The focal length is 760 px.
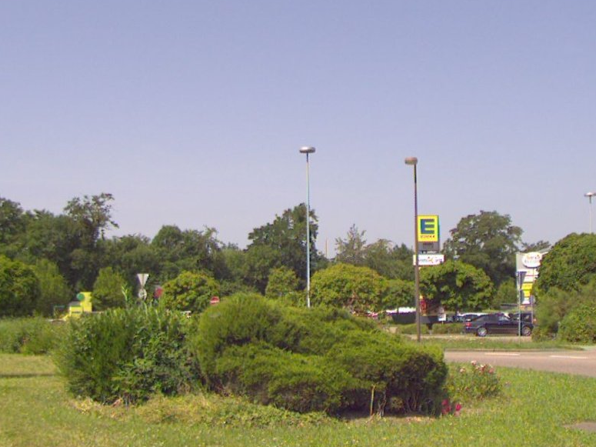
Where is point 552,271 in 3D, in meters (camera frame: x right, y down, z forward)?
(13.35, 2.48, 39.61)

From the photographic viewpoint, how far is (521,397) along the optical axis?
1002cm

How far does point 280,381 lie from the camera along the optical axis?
27.1 feet

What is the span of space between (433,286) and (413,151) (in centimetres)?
2082

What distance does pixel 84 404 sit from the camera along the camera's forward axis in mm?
9086

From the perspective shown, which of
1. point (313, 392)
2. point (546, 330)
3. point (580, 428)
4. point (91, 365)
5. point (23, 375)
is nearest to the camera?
point (580, 428)

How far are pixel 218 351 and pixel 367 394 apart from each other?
1.80 meters

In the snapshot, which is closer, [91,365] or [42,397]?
[42,397]

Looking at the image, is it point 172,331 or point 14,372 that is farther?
point 14,372

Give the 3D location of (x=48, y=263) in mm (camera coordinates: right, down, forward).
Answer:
(-25473, 3998, 77237)

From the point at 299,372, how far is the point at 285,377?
159 mm

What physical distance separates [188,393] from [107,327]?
1.80 m

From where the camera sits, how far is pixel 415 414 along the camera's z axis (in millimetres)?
8563

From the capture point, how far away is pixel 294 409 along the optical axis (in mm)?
8169

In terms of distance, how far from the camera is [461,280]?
54287 mm

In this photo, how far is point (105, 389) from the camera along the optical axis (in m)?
9.63

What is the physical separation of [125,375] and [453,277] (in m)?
46.5

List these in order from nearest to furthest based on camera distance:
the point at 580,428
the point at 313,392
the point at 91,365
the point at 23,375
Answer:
the point at 580,428, the point at 313,392, the point at 91,365, the point at 23,375

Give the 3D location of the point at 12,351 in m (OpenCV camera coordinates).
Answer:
(-6.14, 2.65, 16.13)

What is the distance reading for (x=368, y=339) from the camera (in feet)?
28.8

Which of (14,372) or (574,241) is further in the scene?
(574,241)

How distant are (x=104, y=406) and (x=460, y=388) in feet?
15.3

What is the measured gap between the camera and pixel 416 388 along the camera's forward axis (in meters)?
8.99
